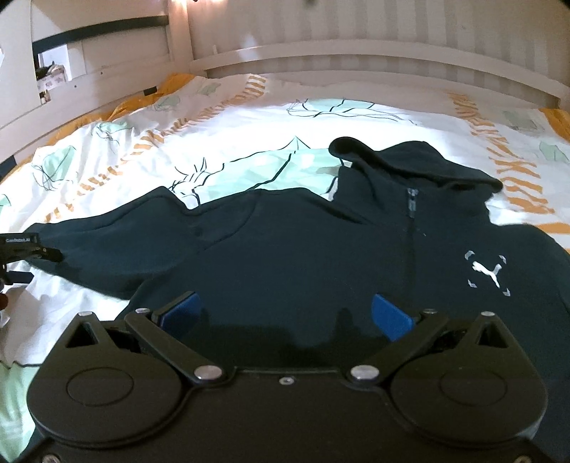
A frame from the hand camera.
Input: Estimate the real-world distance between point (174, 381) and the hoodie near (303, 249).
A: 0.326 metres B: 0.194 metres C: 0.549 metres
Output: B: 0.194 metres
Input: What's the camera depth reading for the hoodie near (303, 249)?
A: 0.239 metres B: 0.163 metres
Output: A: 0.239 metres
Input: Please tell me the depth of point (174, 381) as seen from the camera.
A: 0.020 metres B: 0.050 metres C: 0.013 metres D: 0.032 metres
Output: B: 0.050 metres
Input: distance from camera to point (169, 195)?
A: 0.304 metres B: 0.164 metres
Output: A: 0.304 metres
